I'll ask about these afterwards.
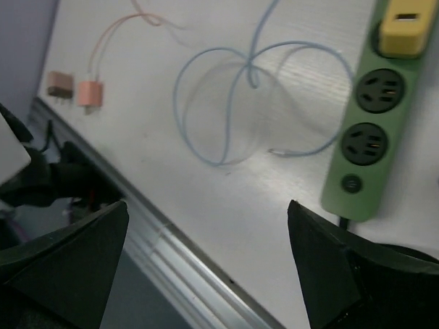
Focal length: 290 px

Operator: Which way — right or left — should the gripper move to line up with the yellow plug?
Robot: Right
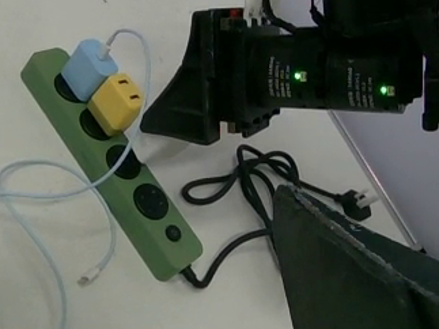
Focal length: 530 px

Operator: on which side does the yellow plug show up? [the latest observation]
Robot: Left
